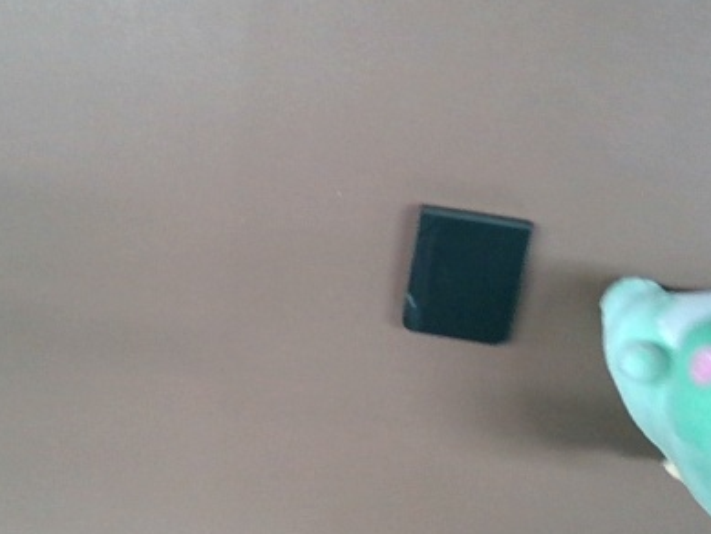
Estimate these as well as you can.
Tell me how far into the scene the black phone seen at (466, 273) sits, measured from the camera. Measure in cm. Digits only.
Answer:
47.0
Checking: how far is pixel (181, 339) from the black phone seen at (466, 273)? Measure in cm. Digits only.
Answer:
20.9
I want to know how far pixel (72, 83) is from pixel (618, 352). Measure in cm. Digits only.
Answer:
38.9
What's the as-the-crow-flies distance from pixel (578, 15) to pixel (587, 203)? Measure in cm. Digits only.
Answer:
11.3
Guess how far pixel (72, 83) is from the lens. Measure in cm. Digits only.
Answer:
47.6
